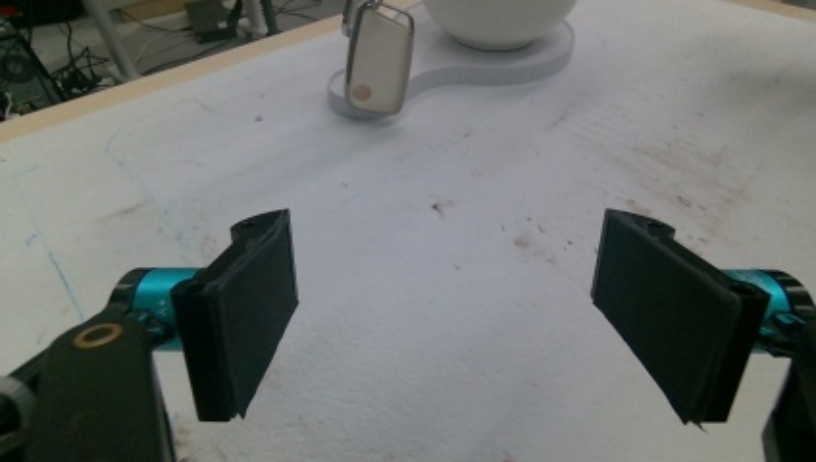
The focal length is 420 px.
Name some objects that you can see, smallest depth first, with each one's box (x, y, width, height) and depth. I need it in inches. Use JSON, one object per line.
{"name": "silver rectangular device", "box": [344, 2, 70, 114], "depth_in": 10.8}
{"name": "black cable", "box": [52, 21, 56, 77], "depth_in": 60.6}

